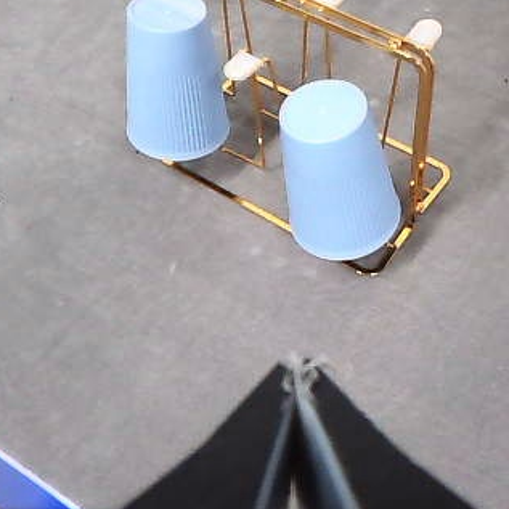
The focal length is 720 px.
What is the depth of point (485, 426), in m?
0.476
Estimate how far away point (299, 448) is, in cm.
11.5
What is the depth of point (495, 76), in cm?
65.5
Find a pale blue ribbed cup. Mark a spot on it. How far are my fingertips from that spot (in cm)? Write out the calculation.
Where the fingertips would meet: at (302, 379), depth ~ 13.4 cm
Pale blue ribbed cup: at (179, 121), depth ~ 51.3 cm
Ahead = object depth - fingertip depth = 51.3 - 13.4 = 37.9 cm
Right of the fingertips ~ -8.8 cm
Down from the fingertips ~ -11.0 cm
Straight-line distance = sqrt(ahead**2 + right**2 + down**2) = sqrt(37.9**2 + (-8.8)**2 + (-11.0)**2) = 40.4 cm
